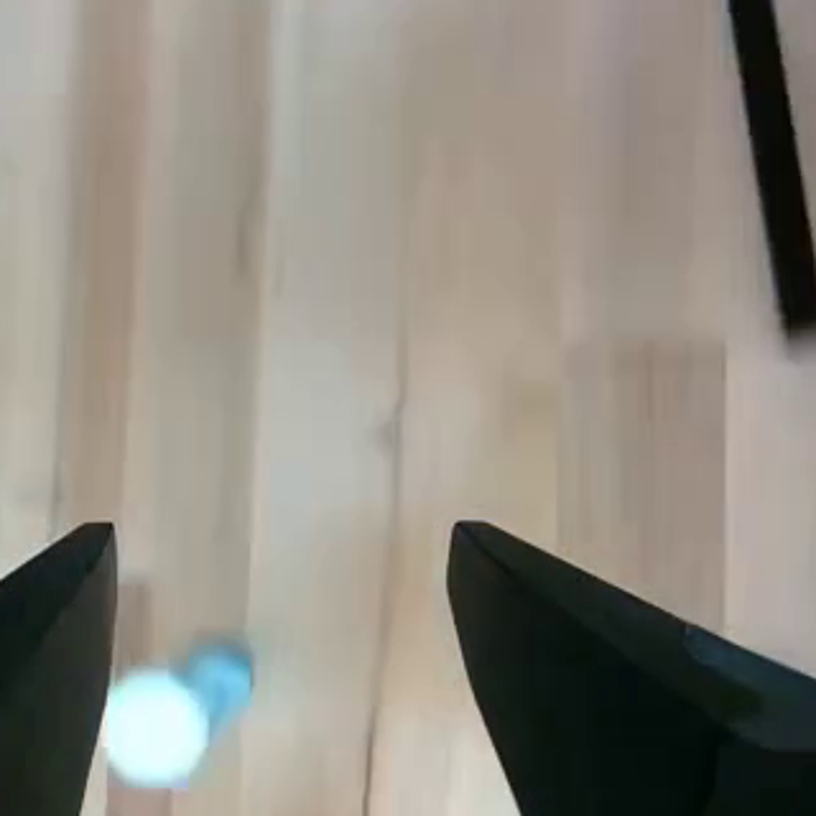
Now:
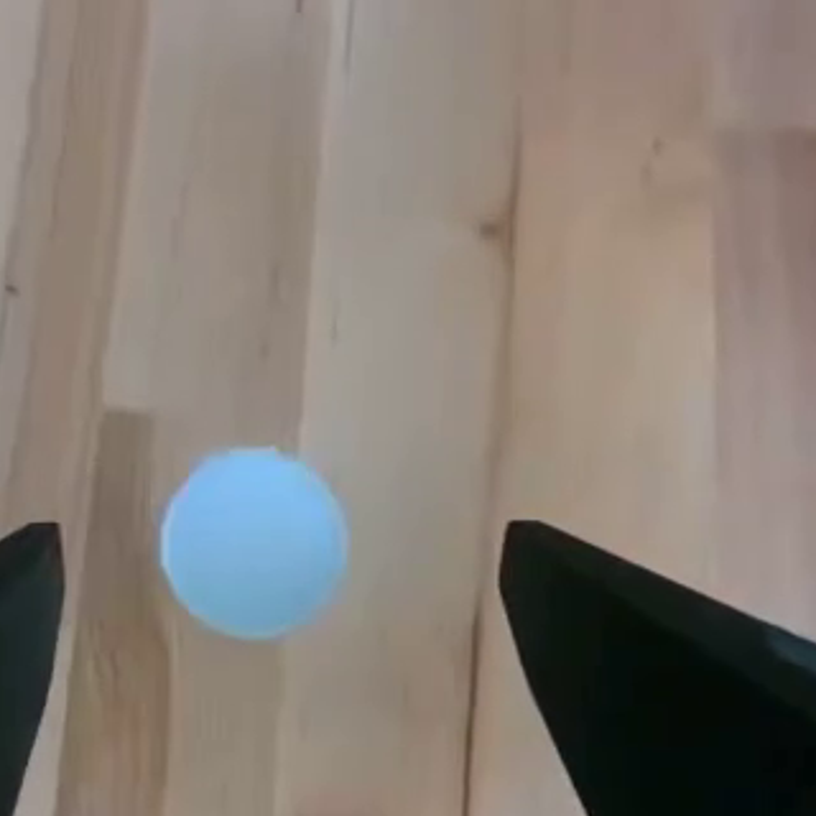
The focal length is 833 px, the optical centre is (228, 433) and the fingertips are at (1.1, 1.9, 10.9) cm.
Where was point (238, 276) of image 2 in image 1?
[204, 481]
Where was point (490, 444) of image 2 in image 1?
[383, 604]
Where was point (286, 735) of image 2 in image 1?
[245, 799]
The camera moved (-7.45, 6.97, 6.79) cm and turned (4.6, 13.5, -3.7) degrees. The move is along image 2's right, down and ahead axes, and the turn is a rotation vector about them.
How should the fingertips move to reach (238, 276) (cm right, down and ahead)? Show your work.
Same point in image 1: (204, 481)
Lens distortion: small
Corrected for the turn = (204, 481) rotated by (-4.6, -13.5, 3.7) degrees = (-4, 544)
Disparity in y = 544 - 276 = 268 px
Pixels from centre = 544 - 433 = 111 px
Depth = (focal length * move down - pixels from centre * move ahead) / disparity = (833 * 6.97 - 111 * 6.79) / 268 = (5806.01 - 753.69) / 268 = 5052.32 / 268 = 18.9 cm
Right of the camera = (x - centre x) * depth / focal length = (238 - 228) * 18.9 / 833 = 0.2 cm
Down from the camera = (y - centre y) * depth / focal length = (276 - 433) * 18.9 / 833 = -3.6 cm
Offset = (right, down, depth) - fingertips = (0.2, -3.6, 18.9) - (1.1, 1.9, 10.9) = (-0.9, -5.5, 8.0) cm
Would closing now pinch that exact spot? no
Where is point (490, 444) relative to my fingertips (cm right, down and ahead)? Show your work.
Same point in image 1: (383, 604)
Lens distortion: small
Corrected for the turn = (383, 604) rotated by (-4.6, -13.5, 3.7) degrees = (173, 676)
Disparity in x = 173 - 490 = -317 px
Pixels from centre = 173 - 228 = -55 px
Depth = (focal length * move right - pixels from centre * move ahead) / disparity = (833 * (-7.45) - (-55) * 6.79) / (-317) = (-6205.85 - (-373.45)) / (-317) = -5832.4 / (-317) = 18.4 cm
Right of the camera = (x - centre x) * depth / focal length = (490 - 228) * 18.4 / 833 = 5.8 cm
Down from the camera = (y - centre y) * depth / focal length = (444 - 433) * 18.4 / 833 = 0.2 cm
Offset = (right, down, depth) - fingertips = (5.8, 0.2, 18.4) - (1.1, 1.9, 10.9) = (4.7, -1.7, 7.5) cm
Would closing now pinch that exact spot? no
